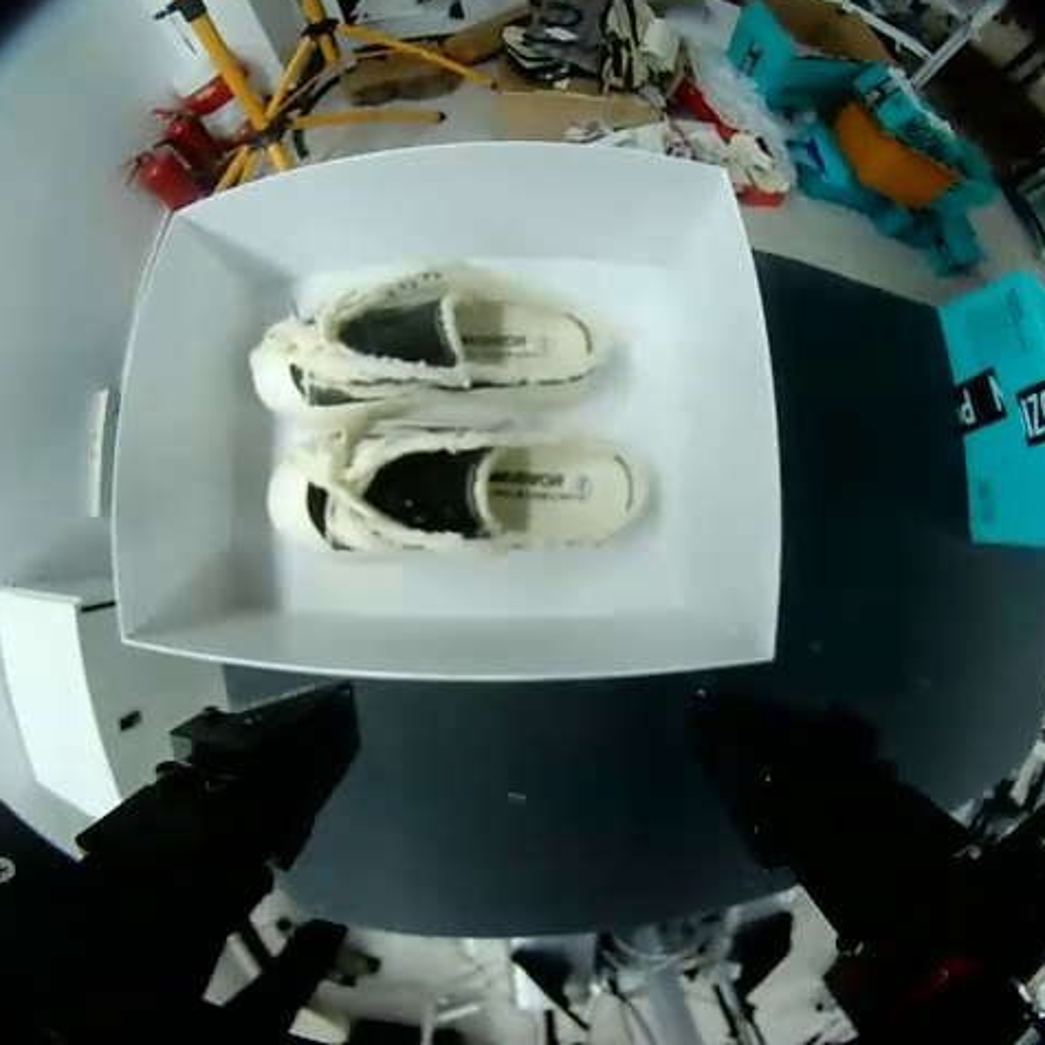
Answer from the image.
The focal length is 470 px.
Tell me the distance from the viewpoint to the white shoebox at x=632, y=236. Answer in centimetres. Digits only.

29.7

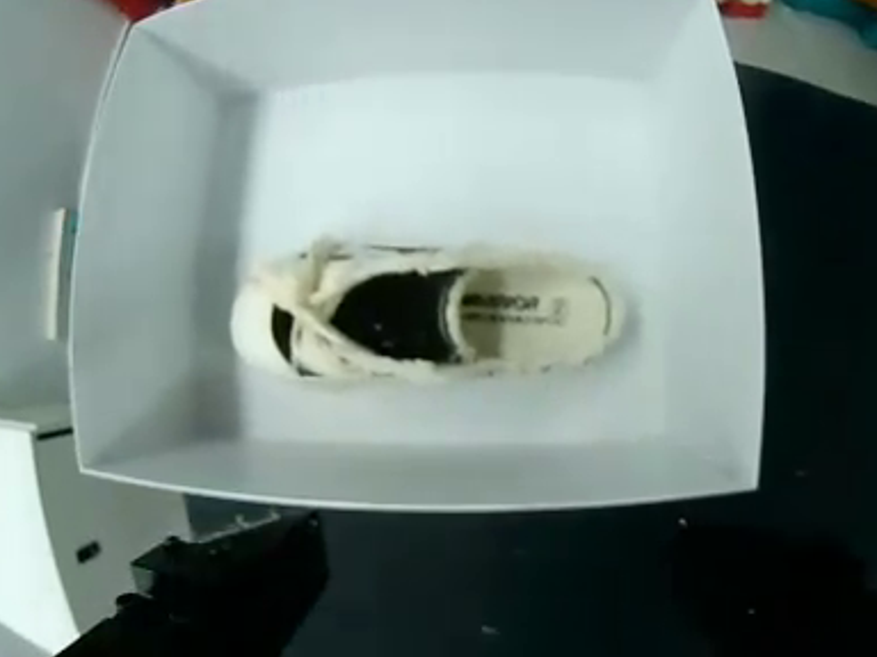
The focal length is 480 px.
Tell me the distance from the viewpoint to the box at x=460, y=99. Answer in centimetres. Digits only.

34.3

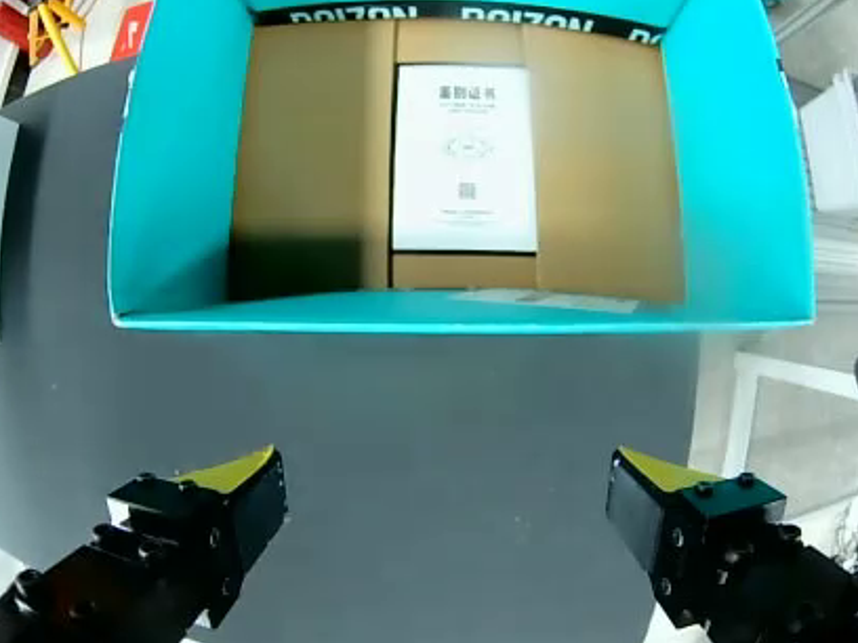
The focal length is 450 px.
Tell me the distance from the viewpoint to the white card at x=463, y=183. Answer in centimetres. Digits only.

34.8

